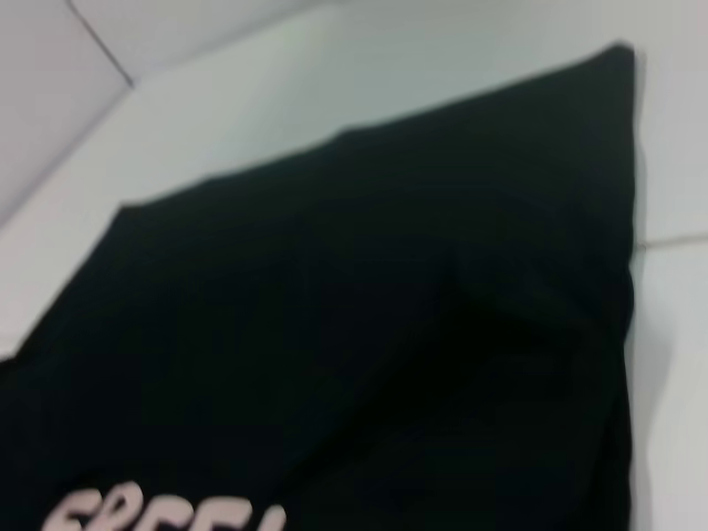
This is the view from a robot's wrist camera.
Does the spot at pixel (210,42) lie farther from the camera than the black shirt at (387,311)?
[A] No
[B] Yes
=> [B]
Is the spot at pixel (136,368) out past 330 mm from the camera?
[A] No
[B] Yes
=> [B]
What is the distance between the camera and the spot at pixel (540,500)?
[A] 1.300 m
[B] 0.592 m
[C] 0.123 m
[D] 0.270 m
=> [D]
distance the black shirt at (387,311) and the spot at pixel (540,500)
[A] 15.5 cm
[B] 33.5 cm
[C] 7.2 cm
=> [A]
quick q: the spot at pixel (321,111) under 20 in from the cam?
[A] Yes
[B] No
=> [B]
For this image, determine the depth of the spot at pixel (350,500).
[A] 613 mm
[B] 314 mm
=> [B]
